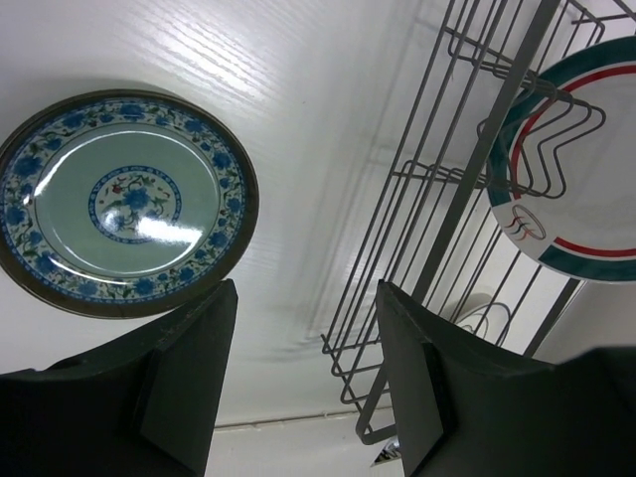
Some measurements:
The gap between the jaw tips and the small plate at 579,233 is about 30.5 cm.
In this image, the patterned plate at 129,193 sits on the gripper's left.
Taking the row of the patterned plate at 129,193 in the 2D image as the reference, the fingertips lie below it.
